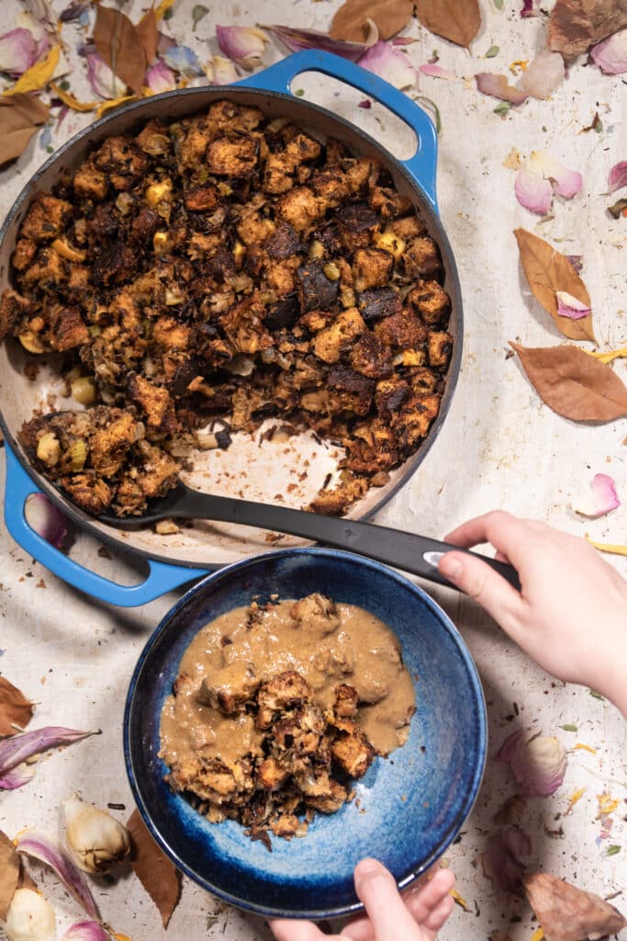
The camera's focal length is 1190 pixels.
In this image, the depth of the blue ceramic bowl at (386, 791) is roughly 77 cm.
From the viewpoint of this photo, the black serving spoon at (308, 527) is 75 cm away.
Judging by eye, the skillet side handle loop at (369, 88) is 76 cm from the camera.
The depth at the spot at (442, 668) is 75 cm.
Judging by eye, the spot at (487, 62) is 84 cm from the camera.
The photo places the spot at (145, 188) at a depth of 78 cm.
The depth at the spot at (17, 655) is 81 cm.
